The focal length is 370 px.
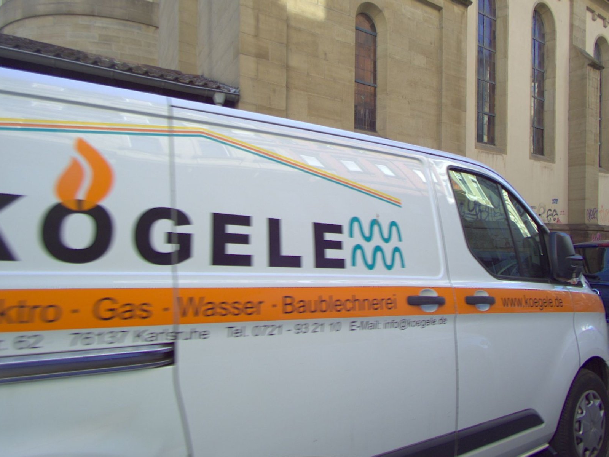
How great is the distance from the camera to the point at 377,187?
1490mm

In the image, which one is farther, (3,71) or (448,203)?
(448,203)

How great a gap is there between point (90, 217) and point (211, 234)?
1.15ft

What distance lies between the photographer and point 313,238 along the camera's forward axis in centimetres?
144

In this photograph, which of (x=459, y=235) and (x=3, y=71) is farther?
(x=459, y=235)

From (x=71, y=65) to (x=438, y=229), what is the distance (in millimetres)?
1553

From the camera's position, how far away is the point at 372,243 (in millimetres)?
1603

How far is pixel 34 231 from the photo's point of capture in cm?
105

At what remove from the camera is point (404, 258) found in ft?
5.41

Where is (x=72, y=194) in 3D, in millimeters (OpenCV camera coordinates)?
(-697, -98, 1154)

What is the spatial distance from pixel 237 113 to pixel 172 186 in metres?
0.38

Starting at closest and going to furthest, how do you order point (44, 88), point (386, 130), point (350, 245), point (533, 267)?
point (44, 88) < point (350, 245) < point (386, 130) < point (533, 267)

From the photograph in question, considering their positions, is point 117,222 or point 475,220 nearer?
point 117,222

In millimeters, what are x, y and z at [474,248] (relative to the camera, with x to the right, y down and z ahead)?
(836, 97, 1811)

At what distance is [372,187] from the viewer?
146 centimetres

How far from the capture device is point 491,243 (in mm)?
1867

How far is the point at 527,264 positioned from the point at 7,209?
7.94ft

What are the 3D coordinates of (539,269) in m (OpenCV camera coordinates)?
(1.45, 0.24, 2.27)

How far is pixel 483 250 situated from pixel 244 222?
1137mm

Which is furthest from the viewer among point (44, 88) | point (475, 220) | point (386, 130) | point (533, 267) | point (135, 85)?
point (533, 267)

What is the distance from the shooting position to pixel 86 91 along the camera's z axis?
1053 mm

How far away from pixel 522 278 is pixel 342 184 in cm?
127

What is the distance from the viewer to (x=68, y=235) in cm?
108
